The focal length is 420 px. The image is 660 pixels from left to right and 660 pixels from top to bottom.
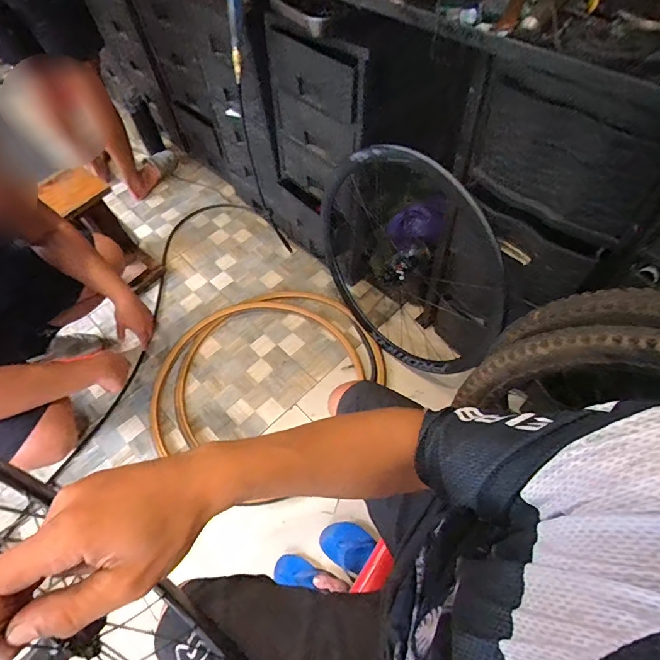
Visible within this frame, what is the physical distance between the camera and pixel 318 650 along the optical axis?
0.527 meters

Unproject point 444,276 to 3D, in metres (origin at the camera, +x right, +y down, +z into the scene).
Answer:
(0.296, -0.140, 1.094)

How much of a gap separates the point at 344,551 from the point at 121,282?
0.885 m

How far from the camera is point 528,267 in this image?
850 mm

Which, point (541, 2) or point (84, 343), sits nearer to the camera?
point (541, 2)

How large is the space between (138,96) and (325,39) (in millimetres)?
1313

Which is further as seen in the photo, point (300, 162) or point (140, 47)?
point (140, 47)

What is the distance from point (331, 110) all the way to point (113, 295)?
739mm

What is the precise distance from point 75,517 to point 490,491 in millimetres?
277

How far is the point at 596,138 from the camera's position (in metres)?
0.636

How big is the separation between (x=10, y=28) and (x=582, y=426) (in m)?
1.707

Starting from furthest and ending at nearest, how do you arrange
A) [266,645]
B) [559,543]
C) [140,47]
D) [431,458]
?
[140,47]
[266,645]
[431,458]
[559,543]

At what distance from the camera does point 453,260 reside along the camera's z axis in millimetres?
1032

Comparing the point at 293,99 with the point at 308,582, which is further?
the point at 293,99

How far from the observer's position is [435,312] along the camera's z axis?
4.063 ft

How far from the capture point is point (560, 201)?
0.736m

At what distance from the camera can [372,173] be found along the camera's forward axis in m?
1.030

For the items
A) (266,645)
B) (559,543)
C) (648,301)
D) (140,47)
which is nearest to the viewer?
(559,543)

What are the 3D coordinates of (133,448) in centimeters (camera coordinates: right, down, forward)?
(-56.8, 34.2, 122.0)

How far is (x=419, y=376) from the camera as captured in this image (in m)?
1.260

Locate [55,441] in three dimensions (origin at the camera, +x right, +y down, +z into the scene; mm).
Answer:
(-576, 233, 886)

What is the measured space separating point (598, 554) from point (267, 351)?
1207 mm

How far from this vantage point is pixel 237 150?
152.7 centimetres
